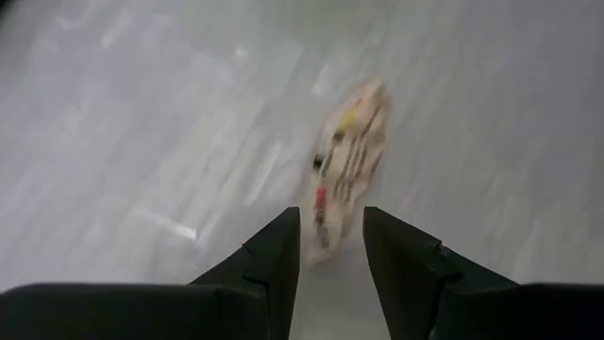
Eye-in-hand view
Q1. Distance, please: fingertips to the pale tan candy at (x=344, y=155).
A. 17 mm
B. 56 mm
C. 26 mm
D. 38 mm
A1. D

